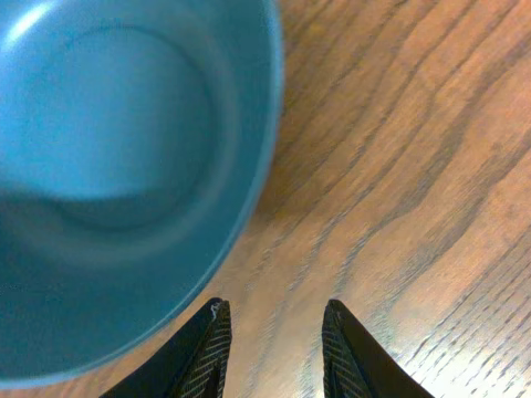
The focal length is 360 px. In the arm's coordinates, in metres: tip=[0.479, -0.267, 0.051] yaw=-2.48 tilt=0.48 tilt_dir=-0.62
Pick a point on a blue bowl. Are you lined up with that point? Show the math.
Blue bowl: pixel (60, 274)
Where the gripper would land: (292, 284)
Error right in the image ≈ -0.093 m
Error up in the image ≈ 0.004 m
Image right, in the arm's axes = (cos(yaw), sin(yaw)) = (cos(-2.48), sin(-2.48)) = (-0.789, -0.614)
Image up, in the arm's axes = (-sin(yaw), cos(yaw)) = (0.614, -0.789)
Move = error right × image right + error up × image up = -0.093 × (-0.789, -0.614) + 0.004 × (0.614, -0.789) = (0.076, 0.054) m
Target = tip + move = (0.479, -0.267) + (0.076, 0.054) = (0.555, -0.213) m
Distance to move = √(0.076² + 0.054²) = 0.093 m
Lined up (within 0.02 m)? 0.093 ≥ 0.02, so no
